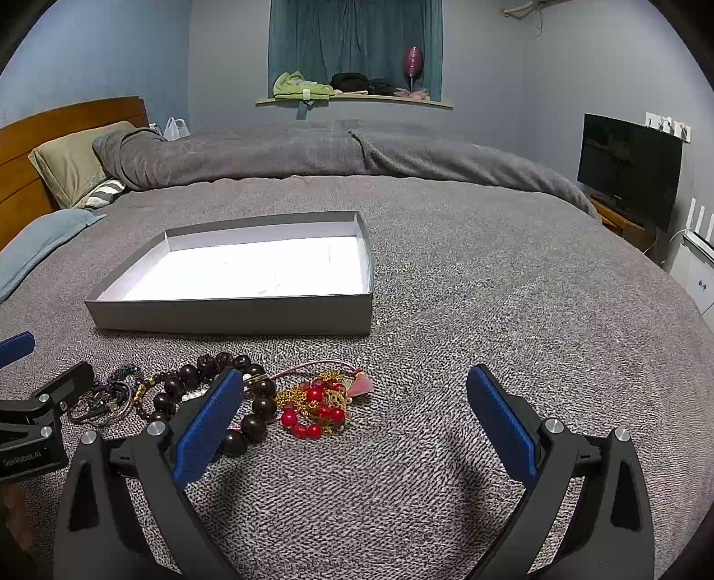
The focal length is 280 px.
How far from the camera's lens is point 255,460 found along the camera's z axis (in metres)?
0.115

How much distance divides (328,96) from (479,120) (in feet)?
4.206

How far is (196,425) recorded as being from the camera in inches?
2.67

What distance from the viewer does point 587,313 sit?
214 mm

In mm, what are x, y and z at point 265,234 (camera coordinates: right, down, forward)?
(-122, -74, 351)

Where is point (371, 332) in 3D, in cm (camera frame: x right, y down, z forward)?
(1.1, 3.2, 20.9)

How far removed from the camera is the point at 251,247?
1.126ft

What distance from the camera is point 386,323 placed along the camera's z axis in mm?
215

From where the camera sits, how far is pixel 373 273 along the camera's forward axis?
0.216 metres

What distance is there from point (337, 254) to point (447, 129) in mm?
2262

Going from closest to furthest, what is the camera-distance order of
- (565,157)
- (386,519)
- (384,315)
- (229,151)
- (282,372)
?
(386,519)
(282,372)
(384,315)
(229,151)
(565,157)

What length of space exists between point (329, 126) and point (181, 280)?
1075 millimetres

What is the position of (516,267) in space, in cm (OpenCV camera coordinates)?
(18.9, -2.7, 29.1)

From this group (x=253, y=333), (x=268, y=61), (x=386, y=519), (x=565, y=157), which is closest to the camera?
(x=386, y=519)

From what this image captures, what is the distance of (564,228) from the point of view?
1.444ft

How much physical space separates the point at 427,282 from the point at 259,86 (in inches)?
93.20

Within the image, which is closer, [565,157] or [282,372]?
[282,372]

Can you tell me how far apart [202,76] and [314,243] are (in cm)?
249.8

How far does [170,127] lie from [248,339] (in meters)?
2.206

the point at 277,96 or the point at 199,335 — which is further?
the point at 277,96

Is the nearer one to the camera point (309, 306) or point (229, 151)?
point (309, 306)

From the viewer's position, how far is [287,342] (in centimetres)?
19.8

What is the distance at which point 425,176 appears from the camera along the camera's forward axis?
691 millimetres
